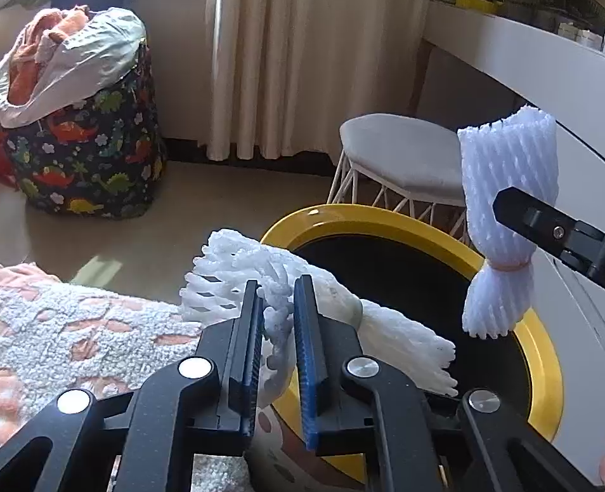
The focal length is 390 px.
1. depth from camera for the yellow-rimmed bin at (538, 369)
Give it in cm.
27.7 cm.
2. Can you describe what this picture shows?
A black robotic gripper holds a white foam mesh sleeve over a yellow-rimmed bin, while another gripper at the right holds a similar sleeve, in a room with a stool, a curtain and a dinosaur-patterned bag.
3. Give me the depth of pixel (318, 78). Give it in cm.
About 117.8 cm from the camera.
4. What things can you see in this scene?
Grippers, foam mesh sleeves, a bin, a stool, a curtain, a dinosaur-patterned bag, patterned fabric
